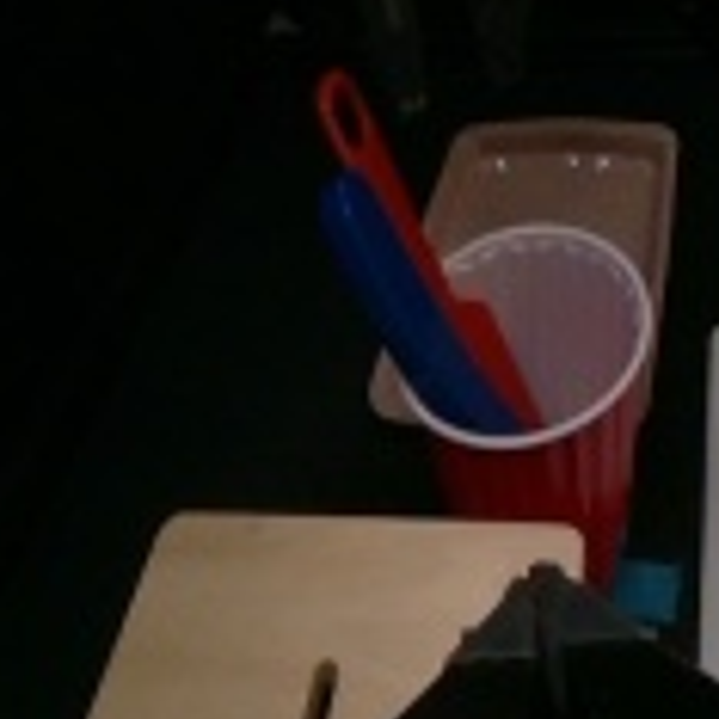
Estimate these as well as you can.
Question: The surface at (562, 168): how much farther than the surface at (285, 654)? No need to be exact.
Answer: 32 centimeters

Question: The cup at (531, 334): how much farther than the surface at (420, 550)? No need to be exact.
Answer: 12 centimeters

Question: The surface at (316, 291): how much farther than the surface at (9, 703)? No need to be exact.
Answer: 13 centimeters

Question: Estimate depth: the surface at (230, 396). No need to be exact.
Answer: 54 centimeters

Question: What's the depth to the surface at (586, 390)? No need to be exact.
Answer: 41 centimeters

